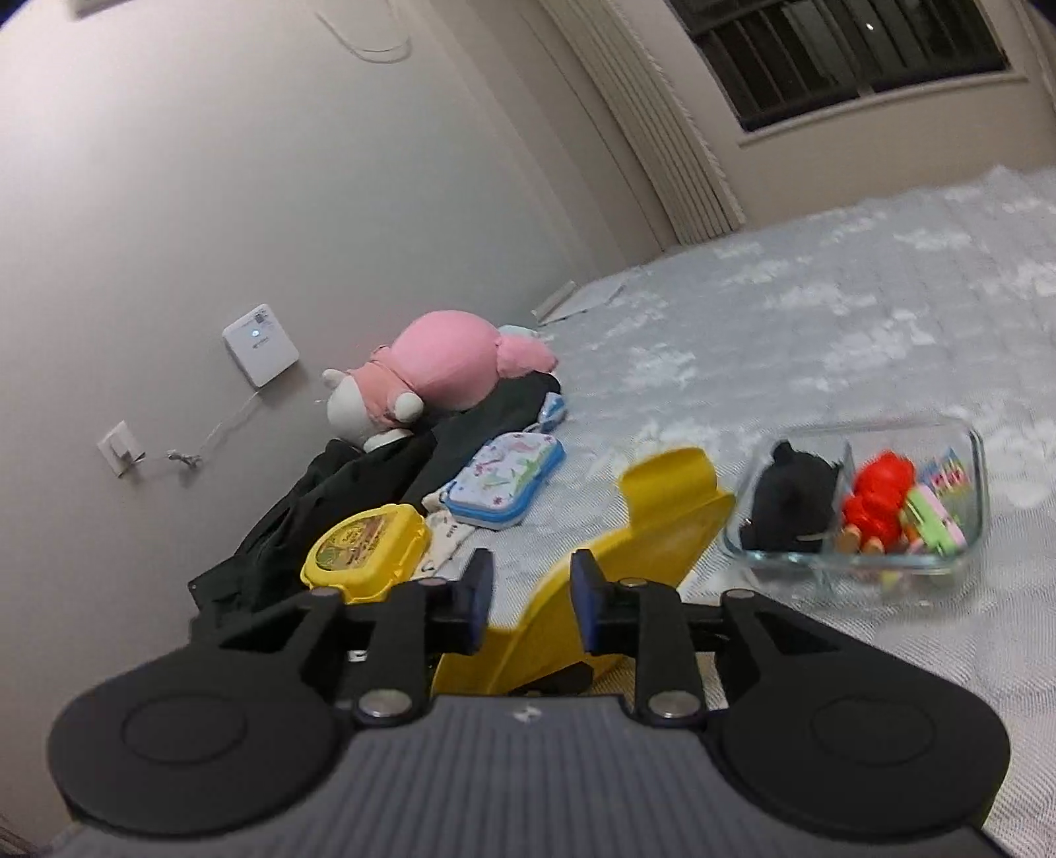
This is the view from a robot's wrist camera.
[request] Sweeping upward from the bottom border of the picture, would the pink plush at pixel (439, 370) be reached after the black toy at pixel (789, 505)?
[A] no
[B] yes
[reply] B
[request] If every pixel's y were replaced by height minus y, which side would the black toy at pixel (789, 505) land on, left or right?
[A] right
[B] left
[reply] A
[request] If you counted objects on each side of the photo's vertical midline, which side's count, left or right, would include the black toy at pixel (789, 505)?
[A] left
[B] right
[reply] B
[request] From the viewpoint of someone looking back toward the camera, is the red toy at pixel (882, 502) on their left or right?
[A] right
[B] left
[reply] B
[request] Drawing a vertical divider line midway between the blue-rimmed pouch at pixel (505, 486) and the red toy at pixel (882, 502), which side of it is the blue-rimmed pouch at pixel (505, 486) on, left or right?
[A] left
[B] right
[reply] A
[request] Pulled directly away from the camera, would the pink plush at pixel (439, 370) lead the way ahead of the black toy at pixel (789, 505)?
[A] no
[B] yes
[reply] B
